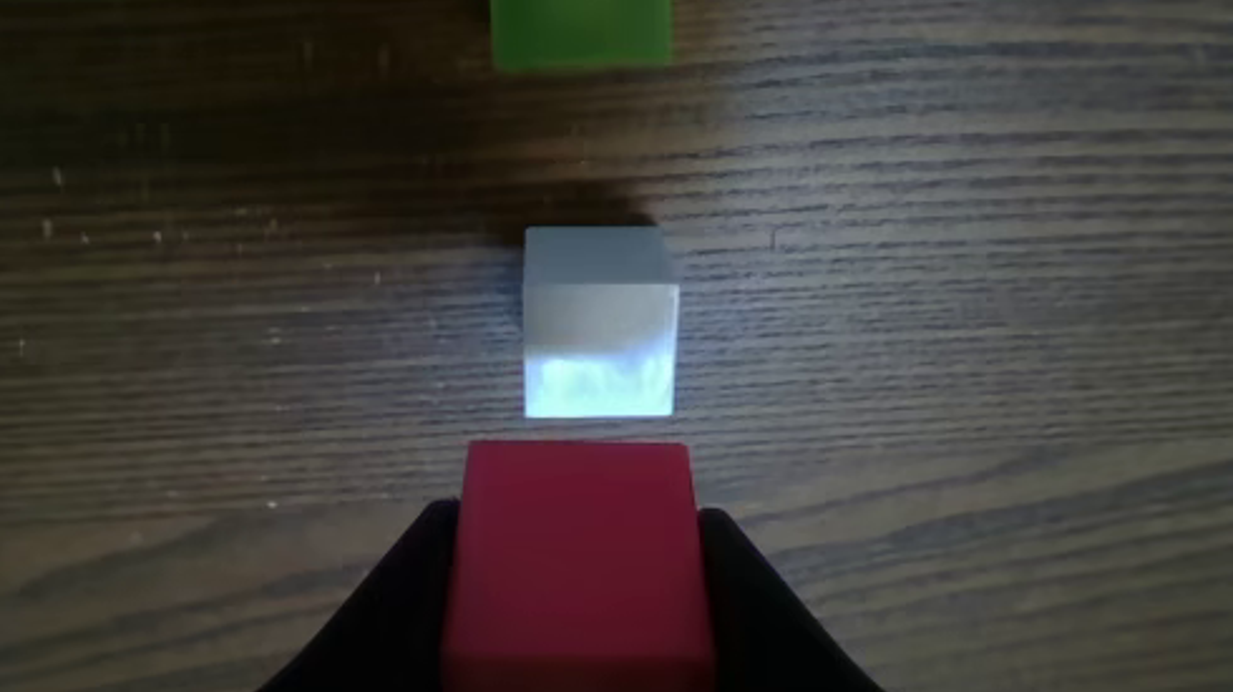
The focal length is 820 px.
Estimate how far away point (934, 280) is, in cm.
16.4
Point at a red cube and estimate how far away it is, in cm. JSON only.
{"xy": [574, 622], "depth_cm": 7.5}
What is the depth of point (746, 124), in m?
0.150
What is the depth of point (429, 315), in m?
0.163
